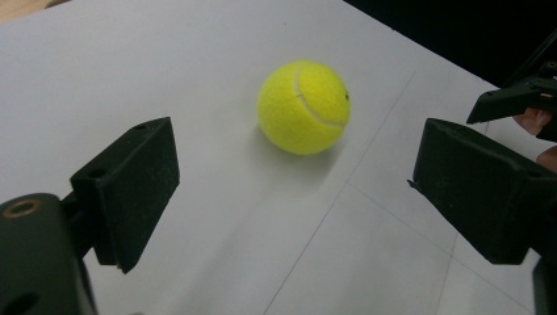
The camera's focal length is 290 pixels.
### For a two-finger grasp, how wide is the ball at (302, 106)?
(A) 10.6 cm
(B) 6.1 cm
(B) 6.1 cm

### i need the depth for the ball at (302, 106)
(A) 10.5 cm
(B) 17.8 cm
(B) 17.8 cm

